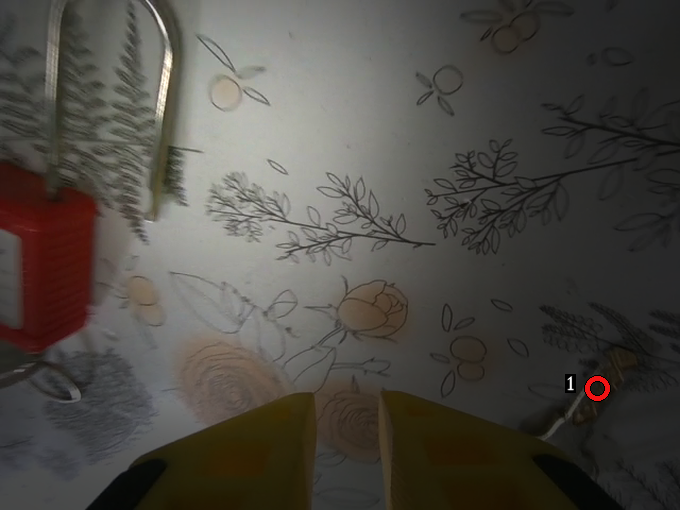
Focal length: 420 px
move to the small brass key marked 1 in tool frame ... 2.4 inches to the right, 0.0 inches up, 0.3 inches forward
